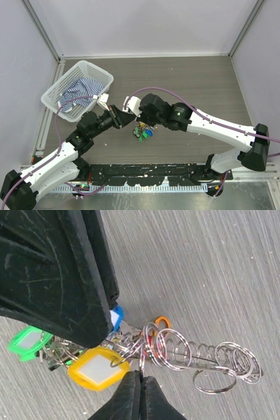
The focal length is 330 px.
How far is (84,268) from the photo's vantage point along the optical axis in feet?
0.32

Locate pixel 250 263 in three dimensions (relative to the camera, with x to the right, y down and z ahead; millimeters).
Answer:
(130, -60, 384)

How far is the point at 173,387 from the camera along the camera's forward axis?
1.188 ft

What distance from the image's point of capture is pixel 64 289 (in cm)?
10.1

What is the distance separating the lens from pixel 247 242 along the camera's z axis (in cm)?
38.1

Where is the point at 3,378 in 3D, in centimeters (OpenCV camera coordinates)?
(-13.0, 6.1, 31.0)

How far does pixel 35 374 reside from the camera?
318mm

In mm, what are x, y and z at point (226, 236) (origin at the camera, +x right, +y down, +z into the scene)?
(98, -88, 373)

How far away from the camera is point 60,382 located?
32.5cm

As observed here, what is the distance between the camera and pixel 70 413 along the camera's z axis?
0.33m

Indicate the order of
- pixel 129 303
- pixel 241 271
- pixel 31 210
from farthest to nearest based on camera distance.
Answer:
pixel 241 271 → pixel 129 303 → pixel 31 210

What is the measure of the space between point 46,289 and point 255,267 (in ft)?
1.09

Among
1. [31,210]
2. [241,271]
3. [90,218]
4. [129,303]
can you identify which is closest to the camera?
[31,210]

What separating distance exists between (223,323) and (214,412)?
10.6cm

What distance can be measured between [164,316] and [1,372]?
6.77 inches

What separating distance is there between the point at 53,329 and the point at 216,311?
288 mm

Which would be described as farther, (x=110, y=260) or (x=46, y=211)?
(x=110, y=260)

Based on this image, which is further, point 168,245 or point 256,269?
point 256,269

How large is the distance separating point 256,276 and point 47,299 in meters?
0.33

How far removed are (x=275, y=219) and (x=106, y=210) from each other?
0.20m

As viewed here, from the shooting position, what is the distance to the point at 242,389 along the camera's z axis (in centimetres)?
38.9

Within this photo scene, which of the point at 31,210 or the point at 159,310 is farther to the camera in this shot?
the point at 159,310

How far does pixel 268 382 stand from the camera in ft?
1.31
